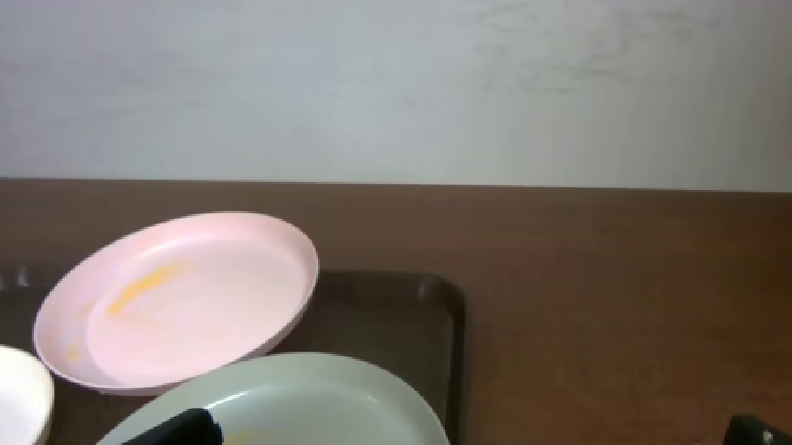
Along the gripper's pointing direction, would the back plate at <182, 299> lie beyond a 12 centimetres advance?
yes

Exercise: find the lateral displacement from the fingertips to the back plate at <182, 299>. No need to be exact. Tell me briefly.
Roughly 22 centimetres to the left for the back plate at <182, 299>.

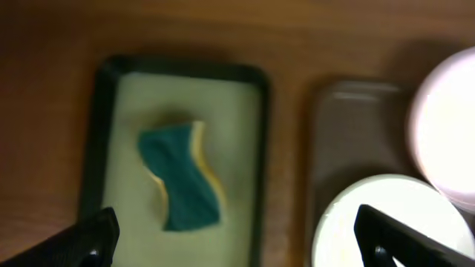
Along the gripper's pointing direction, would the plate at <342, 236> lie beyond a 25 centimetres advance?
no

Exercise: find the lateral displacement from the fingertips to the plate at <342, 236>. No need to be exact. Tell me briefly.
Roughly 13 centimetres to the right for the plate at <342, 236>.

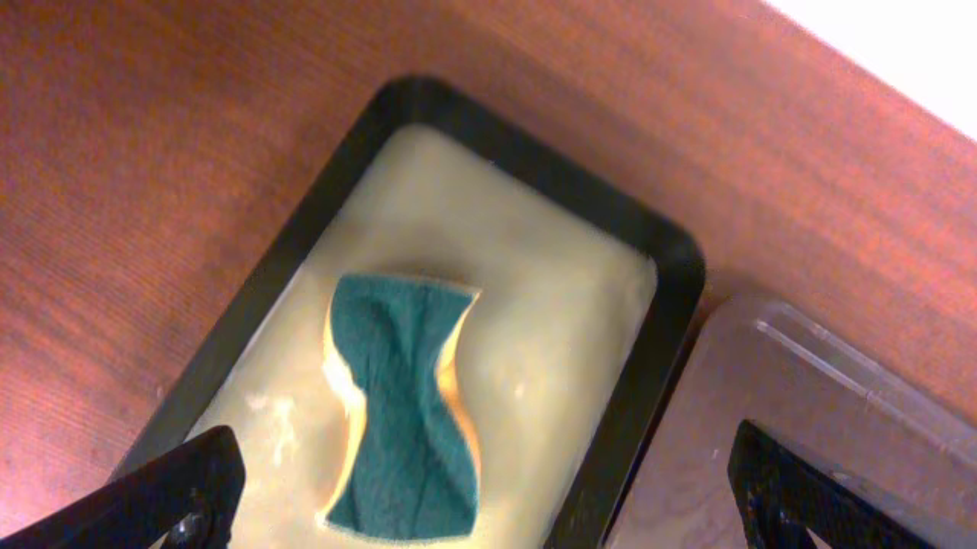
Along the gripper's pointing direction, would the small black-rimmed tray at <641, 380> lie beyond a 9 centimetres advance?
yes

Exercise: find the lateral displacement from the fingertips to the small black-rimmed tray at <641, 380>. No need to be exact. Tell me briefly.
Roughly 8 centimetres to the right for the small black-rimmed tray at <641, 380>.

